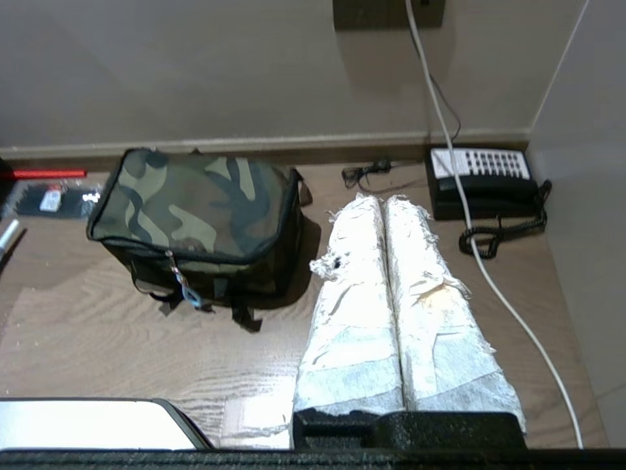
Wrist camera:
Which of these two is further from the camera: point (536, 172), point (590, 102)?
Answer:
Point (536, 172)
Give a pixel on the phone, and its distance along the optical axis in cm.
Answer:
(480, 179), 80.6cm
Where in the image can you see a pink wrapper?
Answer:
Not in view
